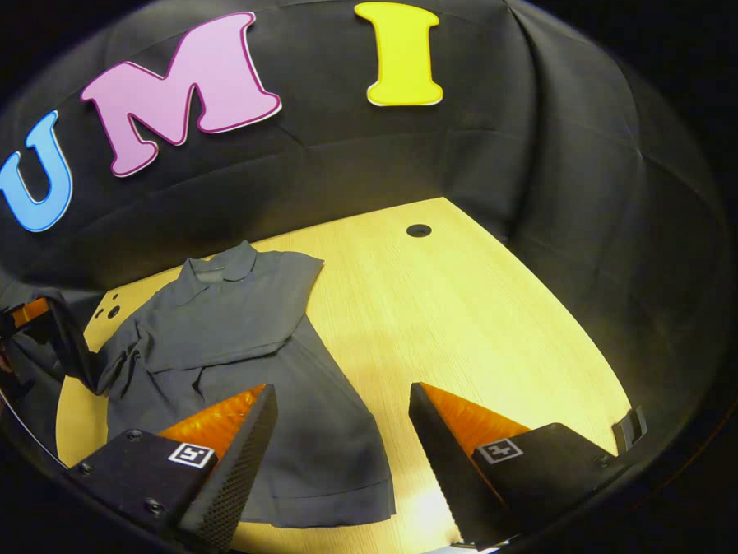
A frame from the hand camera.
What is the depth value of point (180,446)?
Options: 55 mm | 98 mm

55 mm

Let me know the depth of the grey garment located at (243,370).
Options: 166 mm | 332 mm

332 mm

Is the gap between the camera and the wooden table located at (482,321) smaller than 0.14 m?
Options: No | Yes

No

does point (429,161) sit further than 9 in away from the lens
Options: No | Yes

Yes

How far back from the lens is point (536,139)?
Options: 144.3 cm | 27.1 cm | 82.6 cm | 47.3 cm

47.3 cm

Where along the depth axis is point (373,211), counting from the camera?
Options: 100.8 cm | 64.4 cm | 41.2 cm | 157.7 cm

64.4 cm

